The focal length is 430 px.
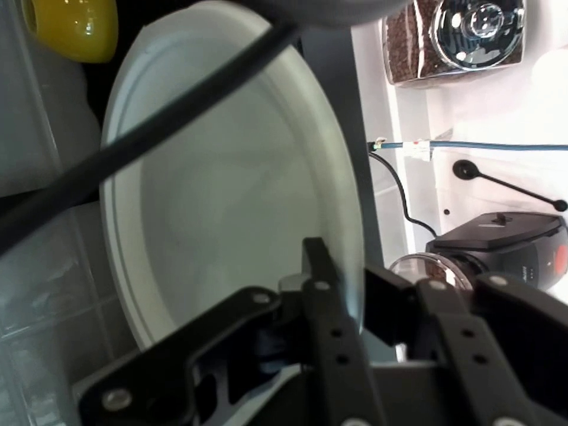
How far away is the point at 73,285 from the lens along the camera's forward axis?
19.43 inches

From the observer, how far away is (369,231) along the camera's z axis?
287 millimetres

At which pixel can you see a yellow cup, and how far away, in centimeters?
[76,29], 38.1 centimeters

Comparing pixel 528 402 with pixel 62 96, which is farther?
pixel 62 96

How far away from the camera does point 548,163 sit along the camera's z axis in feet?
2.55

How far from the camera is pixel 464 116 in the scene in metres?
0.86

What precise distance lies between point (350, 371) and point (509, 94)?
836 millimetres

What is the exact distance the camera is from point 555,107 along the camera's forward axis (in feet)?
2.45

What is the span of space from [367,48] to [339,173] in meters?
0.72

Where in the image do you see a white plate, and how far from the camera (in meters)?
(238, 172), 0.221 meters

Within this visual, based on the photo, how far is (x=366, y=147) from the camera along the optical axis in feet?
0.93

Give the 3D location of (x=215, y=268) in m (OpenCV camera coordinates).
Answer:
(-0.040, 0.033, 0.250)

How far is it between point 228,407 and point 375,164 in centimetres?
75.4

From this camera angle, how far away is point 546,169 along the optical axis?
781 millimetres

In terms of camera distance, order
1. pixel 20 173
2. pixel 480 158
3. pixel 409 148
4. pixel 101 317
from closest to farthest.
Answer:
1. pixel 20 173
2. pixel 101 317
3. pixel 409 148
4. pixel 480 158

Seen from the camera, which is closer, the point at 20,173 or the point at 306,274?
the point at 306,274

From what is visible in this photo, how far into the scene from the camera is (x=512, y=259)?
0.67 metres

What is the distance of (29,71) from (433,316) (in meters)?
0.50

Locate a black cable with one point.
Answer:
[167, 125]

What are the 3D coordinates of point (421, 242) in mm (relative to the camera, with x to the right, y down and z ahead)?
(280, 62, 913)
